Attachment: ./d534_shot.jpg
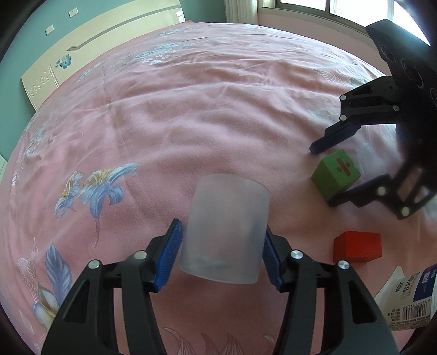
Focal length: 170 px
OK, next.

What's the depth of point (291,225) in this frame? 11.4 centimetres
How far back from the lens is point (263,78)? 22.3 centimetres
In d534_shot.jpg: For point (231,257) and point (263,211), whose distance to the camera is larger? point (263,211)
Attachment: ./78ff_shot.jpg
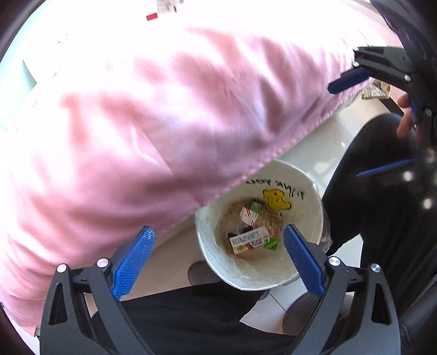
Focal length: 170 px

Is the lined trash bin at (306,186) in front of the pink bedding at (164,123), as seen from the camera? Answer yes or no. no
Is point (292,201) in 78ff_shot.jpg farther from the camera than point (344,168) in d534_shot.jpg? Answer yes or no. yes
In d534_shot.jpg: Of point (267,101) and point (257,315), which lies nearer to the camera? point (257,315)
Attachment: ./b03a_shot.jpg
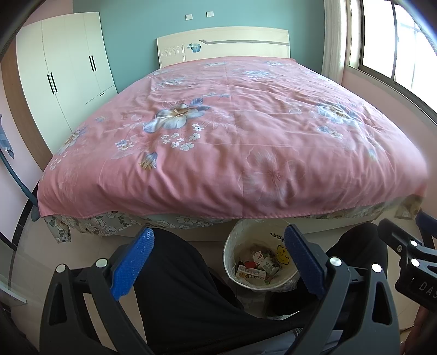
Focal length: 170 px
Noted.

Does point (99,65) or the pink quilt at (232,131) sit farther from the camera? point (99,65)
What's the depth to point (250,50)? 166.8 centimetres
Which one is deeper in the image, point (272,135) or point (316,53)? point (316,53)
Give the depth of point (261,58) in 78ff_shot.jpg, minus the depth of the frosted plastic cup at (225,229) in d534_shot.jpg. 3.4 centimetres
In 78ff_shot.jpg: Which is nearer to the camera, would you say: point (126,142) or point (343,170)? point (126,142)
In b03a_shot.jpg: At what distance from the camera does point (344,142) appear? 35.7 centimetres
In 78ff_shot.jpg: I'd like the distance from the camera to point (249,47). 10.4 centimetres
